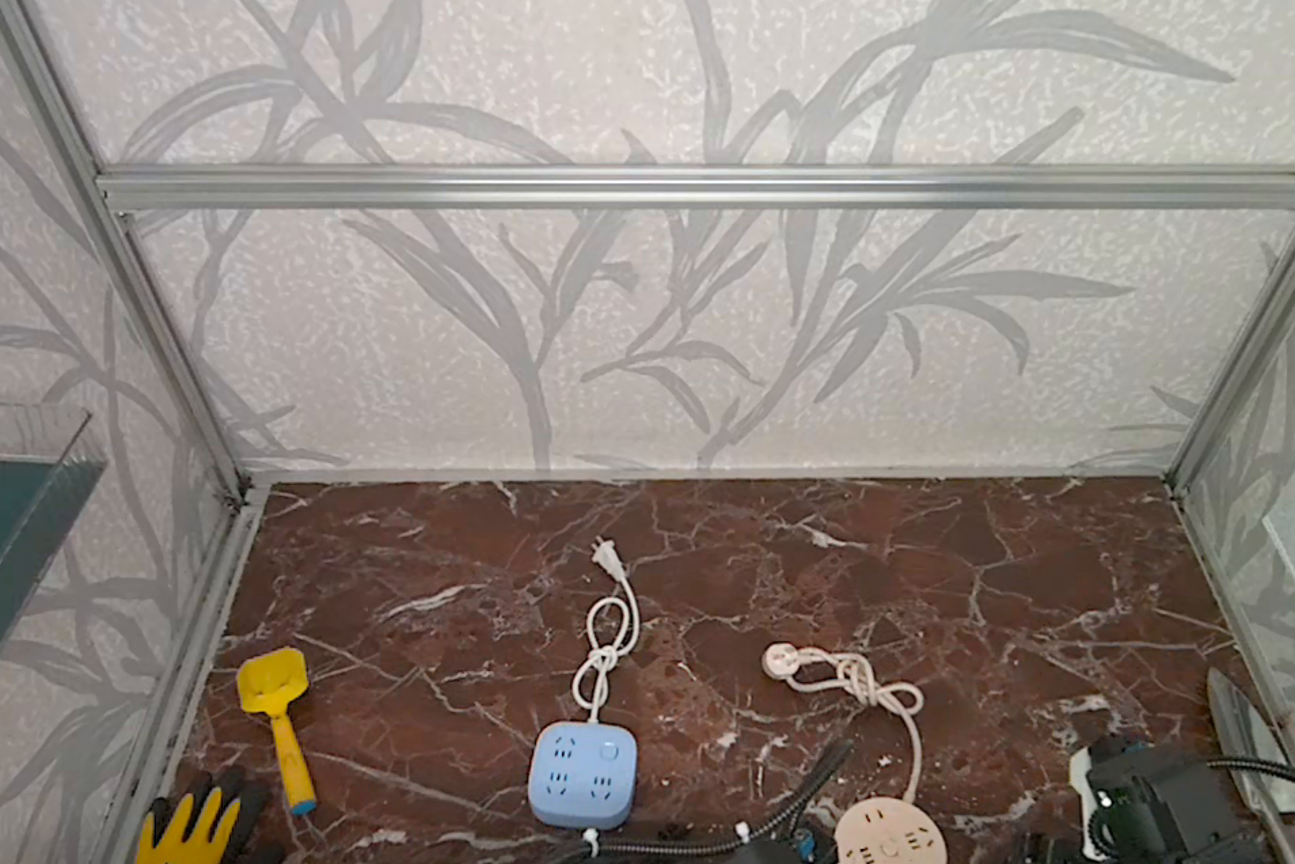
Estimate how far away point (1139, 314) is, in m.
1.115
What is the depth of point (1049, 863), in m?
0.676
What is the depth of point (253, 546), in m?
1.179
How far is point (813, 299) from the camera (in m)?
1.100
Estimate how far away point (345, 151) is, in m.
0.958
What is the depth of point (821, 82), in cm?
91.9
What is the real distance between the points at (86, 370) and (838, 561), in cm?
81.4
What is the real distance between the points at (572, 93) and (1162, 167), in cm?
57.7
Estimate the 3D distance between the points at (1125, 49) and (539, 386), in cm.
68.1
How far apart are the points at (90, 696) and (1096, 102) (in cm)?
113.0
